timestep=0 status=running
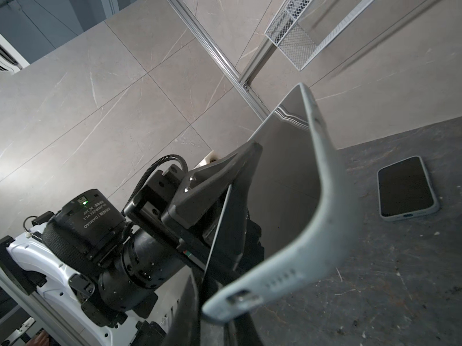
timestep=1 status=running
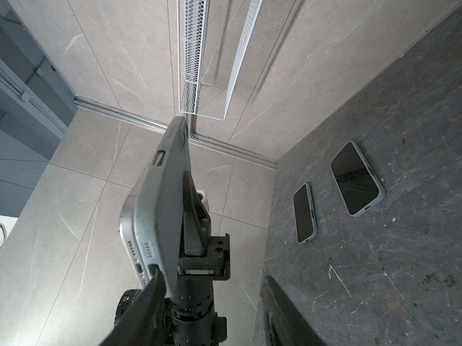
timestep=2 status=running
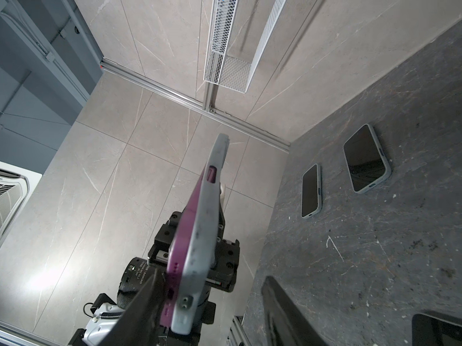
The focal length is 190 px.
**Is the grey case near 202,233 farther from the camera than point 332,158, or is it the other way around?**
point 332,158

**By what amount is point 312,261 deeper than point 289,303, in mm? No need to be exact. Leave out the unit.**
405

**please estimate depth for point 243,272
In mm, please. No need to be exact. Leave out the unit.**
818

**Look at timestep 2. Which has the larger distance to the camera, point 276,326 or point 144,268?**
point 144,268

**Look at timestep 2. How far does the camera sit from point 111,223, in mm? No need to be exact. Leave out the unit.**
739

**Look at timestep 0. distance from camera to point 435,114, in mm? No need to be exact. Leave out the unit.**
495

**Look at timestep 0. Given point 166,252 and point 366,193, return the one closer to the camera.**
point 166,252

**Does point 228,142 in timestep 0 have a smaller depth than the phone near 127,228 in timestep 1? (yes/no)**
no

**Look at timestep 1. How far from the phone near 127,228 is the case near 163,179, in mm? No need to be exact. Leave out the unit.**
32

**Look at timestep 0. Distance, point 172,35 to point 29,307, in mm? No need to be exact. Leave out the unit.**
993

